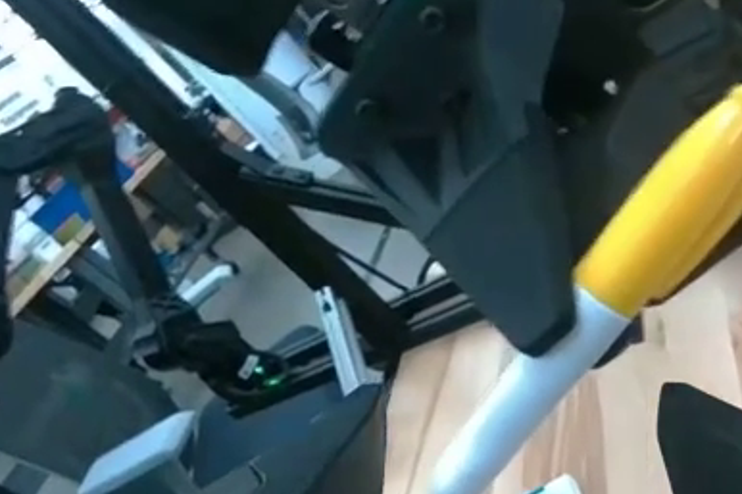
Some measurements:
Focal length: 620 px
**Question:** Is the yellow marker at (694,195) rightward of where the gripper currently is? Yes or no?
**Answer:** Yes

